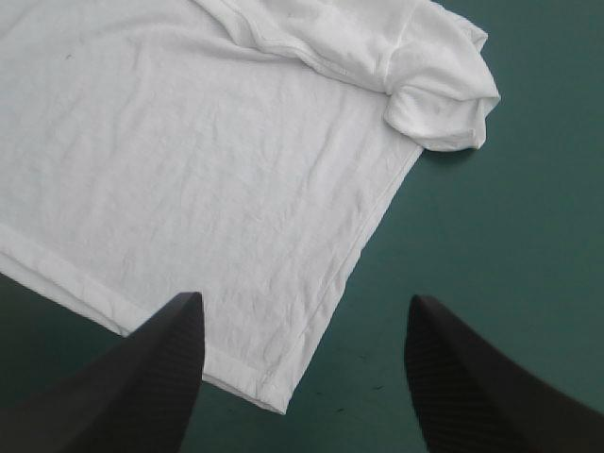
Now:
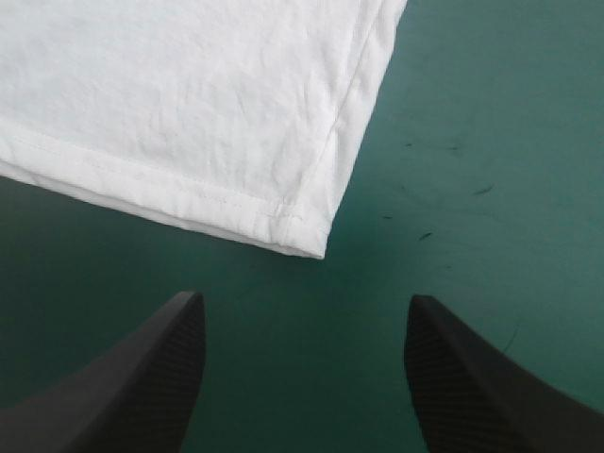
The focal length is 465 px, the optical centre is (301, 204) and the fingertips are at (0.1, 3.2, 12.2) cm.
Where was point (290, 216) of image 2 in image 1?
[270, 384]
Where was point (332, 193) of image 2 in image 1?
[297, 373]
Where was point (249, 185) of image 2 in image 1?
[248, 359]
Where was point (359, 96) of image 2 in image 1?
[320, 316]
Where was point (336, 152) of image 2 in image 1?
[303, 347]
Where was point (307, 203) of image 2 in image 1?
[281, 377]
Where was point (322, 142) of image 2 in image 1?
[296, 339]
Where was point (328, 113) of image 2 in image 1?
[302, 323]
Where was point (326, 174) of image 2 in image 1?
[295, 360]
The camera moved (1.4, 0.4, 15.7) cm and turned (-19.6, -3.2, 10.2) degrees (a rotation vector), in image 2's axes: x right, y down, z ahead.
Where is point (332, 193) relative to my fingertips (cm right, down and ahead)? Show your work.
Match in image 1: (297, 373)
Lens distortion: small, but the parallax is too slight for a reliable depth
Depth by eye: about 20.1 cm
Right of the camera = (x - centre x) * depth / focal length = (332 - 301) * 20.1 / 465 = 1.3 cm
Down from the camera = (y - centre y) * depth / focal length = (193 - 204) * 20.1 / 465 = -0.5 cm
Offset = (right, down, depth) - fingertips = (1.3, -0.5, 20.1) - (0.1, 3.2, 12.2) = (1.2, -3.7, 7.9) cm
If I closed now, would that point be between the fingertips? no
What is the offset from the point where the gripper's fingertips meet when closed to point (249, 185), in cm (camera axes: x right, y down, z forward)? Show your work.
Match in image 1: (248, 359)
Lens distortion: small
Corrected for the turn = (248, 359) rotated by (19.6, 3.2, -10.2) degrees = (289, 199)
Shift in x = 289 - 249 = 40 px
Pixels from centre = 289 - 301 = -12 px
Depth = (focal length * move right - pixels from centre * move ahead) / shift = (465 * 1.4 - (-12) * 15.7) / 40 = (651 - (-188.4)) / 40 = 839.4 / 40 = 21.0 cm
Right of the camera = (x - centre x) * depth / focal length = (249 - 301) * 21.0 / 465 = -2.3 cm
Down from the camera = (y - centre y) * depth / focal length = (185 - 204) * 21.0 / 465 = -0.9 cm
Offset = (right, down, depth) - fingertips = (-2.3, -0.9, 21.0) - (0.1, 3.2, 12.2) = (-2.4, -4.1, 8.8) cm
If I closed now, would that point be between the fingertips? no
